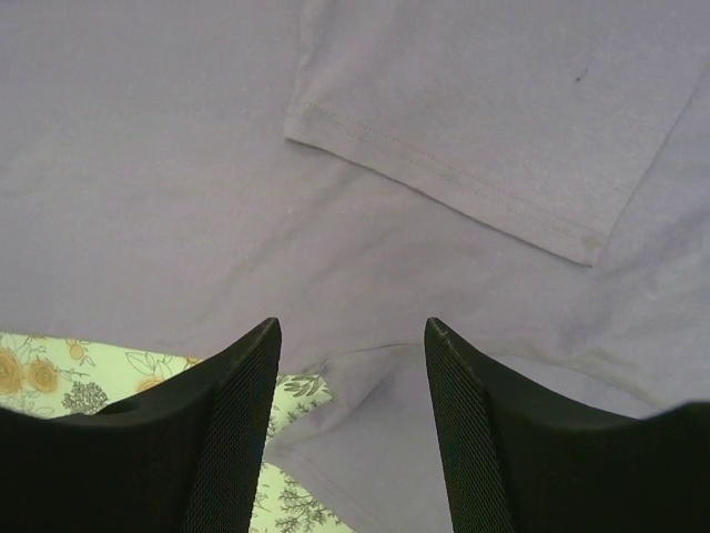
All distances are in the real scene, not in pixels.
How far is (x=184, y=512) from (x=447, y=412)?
65mm

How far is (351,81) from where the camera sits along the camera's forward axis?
0.799 feet

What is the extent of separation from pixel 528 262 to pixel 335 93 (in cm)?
14.3

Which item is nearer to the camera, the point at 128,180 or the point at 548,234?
the point at 548,234

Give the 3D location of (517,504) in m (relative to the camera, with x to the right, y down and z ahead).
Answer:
(0.024, 0.035, 0.065)

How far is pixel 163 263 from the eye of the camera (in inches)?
11.53

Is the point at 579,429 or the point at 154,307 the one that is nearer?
the point at 579,429

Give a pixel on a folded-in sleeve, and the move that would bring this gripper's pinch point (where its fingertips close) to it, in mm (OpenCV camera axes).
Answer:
(488, 133), offset (72, -92, 81)

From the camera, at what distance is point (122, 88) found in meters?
0.28

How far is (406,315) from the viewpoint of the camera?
0.26 metres

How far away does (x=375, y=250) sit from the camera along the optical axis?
25.5 cm

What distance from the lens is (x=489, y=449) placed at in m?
0.08

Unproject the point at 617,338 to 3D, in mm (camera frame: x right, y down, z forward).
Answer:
(140, 36, 230)

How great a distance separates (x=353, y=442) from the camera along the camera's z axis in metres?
0.28

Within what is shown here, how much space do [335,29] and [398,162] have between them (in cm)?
8.2

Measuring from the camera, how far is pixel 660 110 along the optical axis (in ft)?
0.68

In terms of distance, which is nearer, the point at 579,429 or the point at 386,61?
the point at 579,429

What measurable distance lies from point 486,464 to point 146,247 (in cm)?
27.6
